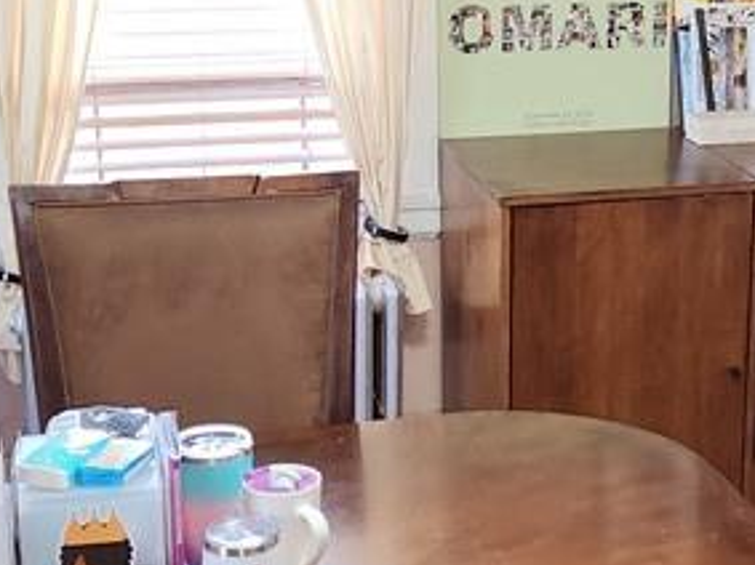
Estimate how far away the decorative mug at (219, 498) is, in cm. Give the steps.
Edge pixels: (186, 428), (193, 560)
Real size: about 15.9 cm
Apparent size = sqrt((193 - 186)^2 + (560 - 428)^2) = 132 px
Focal length: about 1810 px
Distance = focal length * real size / apparent size = 1810 * 15.9 / 132 = 218.0 cm
